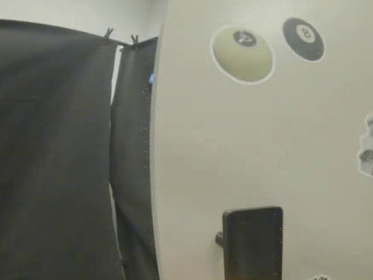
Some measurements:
1. From the camera's point of view, is pixel x=92, y=162 or pixel x=113, y=42 farther away?
pixel x=113, y=42
2. How far away from the viewer does pixel x=93, y=145 sit, in inches?
roughly 41.5 inches
3. Which would the camera see as farther away: pixel x=47, y=216 or pixel x=133, y=115?
pixel x=133, y=115
4. What's the range from the camera to pixel x=123, y=150, in inches?
roughly 43.5 inches
5. Estimate how far from the lens pixel x=133, y=160 is. I need it in inches.
roughly 42.5 inches
6. Taking depth into account, what's the distance between pixel x=47, y=216 and pixel x=133, y=115, in inches?
roughly 22.4 inches
